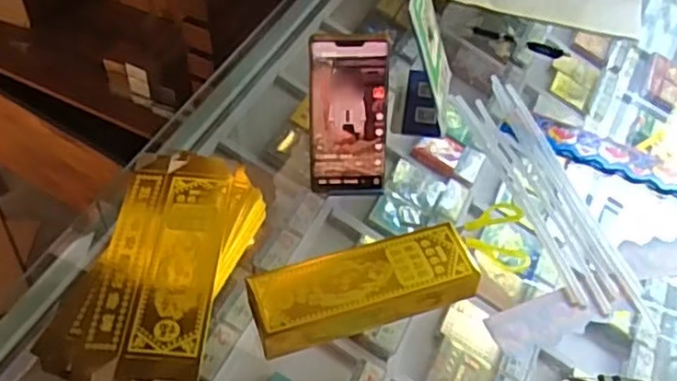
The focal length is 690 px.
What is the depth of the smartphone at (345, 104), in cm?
66.4
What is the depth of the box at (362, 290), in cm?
61.0
